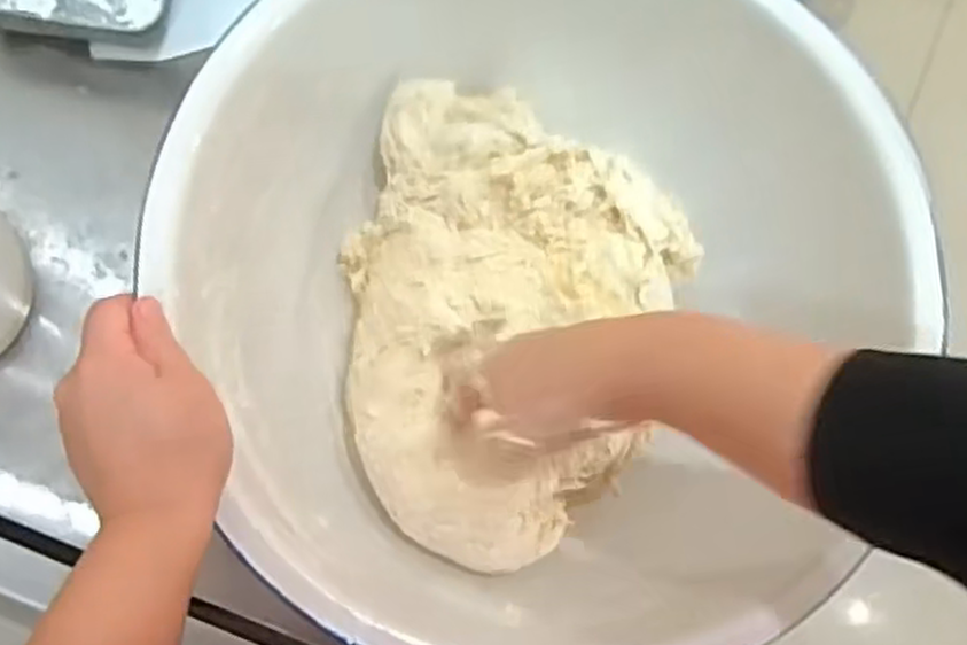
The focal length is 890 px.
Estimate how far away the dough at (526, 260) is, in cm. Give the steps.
Edges: (557, 133), (415, 545)
Actual size ≈ 25.4 cm
Apparent size = √((557 − 415)² + (545 − 133)²) = 436 px
Distance = focal length × actual size / apparent size = 890 × 25.4 / 436 = 51.8 cm
